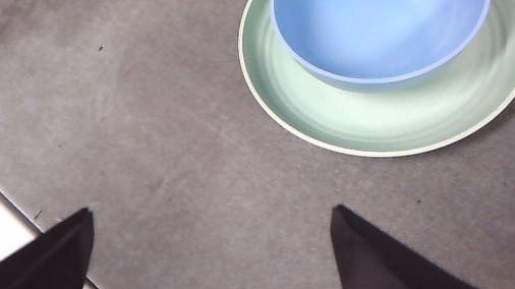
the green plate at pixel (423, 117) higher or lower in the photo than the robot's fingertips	higher
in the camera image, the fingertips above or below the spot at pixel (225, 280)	above
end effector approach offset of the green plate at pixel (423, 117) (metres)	0.190
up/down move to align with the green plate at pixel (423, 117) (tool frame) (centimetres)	4.7 down
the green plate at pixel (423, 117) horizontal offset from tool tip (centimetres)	14.6 to the right
